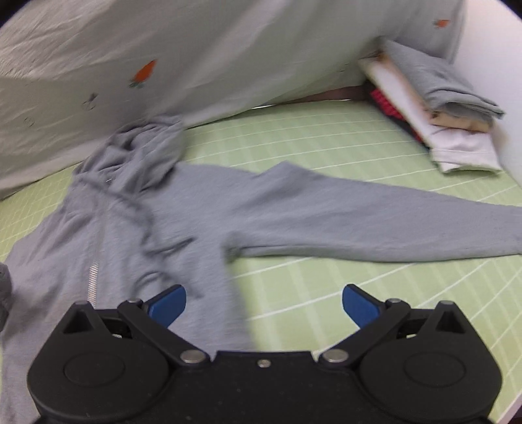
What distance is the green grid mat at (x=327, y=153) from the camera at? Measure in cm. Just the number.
38.0

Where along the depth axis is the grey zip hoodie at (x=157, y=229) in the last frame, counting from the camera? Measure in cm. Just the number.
27.5

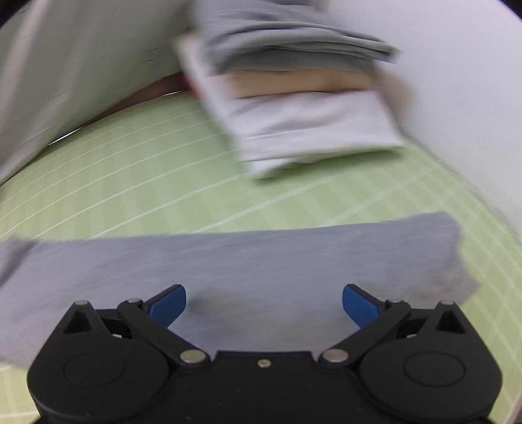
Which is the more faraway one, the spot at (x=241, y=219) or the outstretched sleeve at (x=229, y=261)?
spot at (x=241, y=219)

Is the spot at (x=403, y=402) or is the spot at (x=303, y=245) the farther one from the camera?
spot at (x=303, y=245)

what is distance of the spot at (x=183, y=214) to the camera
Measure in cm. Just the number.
21.0

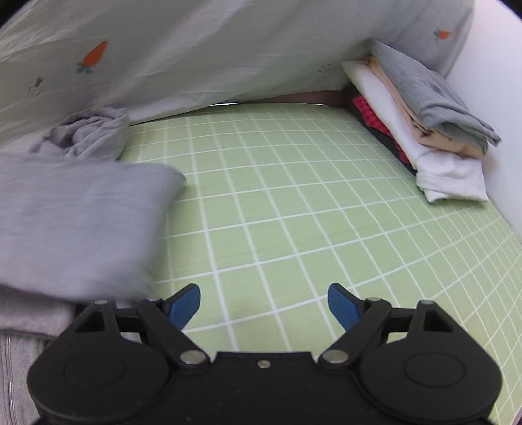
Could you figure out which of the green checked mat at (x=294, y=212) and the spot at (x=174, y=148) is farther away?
spot at (x=174, y=148)

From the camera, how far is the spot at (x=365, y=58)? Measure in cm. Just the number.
39.6

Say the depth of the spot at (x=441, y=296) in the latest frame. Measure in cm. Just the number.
21.0

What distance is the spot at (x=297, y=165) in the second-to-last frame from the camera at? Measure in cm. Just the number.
26.0

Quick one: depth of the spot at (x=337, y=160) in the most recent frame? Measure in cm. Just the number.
35.2

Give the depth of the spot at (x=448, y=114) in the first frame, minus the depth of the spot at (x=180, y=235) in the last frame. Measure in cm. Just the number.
8.6

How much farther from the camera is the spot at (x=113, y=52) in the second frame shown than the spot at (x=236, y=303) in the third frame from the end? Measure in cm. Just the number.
4.3

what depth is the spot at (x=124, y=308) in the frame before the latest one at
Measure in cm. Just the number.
7.7

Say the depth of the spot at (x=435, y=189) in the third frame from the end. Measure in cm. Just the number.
31.7

